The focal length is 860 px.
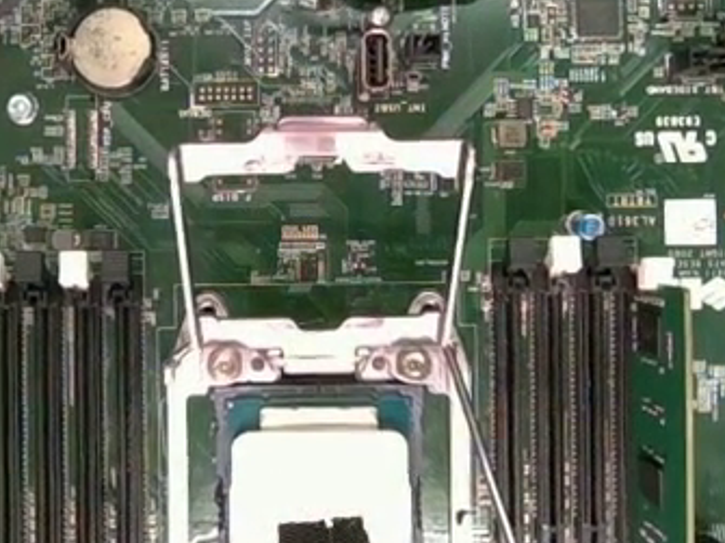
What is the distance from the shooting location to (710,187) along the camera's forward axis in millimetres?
225

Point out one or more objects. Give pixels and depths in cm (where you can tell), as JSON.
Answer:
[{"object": "thin wire locking lever", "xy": [498, 524]}, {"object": "stick", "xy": [658, 438], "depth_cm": 20.6}, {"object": "cpu cover", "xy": [325, 156]}]

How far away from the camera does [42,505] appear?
0.695 ft

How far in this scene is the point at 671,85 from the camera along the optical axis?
22.2 centimetres

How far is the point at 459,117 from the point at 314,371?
7.3cm

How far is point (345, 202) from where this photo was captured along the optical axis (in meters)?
0.217

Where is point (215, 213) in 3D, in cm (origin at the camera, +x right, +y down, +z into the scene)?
(-3.7, -1.5, 21.4)

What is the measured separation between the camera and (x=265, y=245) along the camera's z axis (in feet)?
0.708

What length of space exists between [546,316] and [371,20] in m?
0.085

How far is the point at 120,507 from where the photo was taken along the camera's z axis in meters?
0.213

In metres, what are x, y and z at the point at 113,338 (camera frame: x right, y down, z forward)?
(-0.062, 0.017, 0.212)

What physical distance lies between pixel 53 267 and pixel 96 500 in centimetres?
6.0

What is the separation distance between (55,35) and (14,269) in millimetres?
60

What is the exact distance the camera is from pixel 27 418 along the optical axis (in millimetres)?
212

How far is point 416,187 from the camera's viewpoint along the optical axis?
21.8 cm
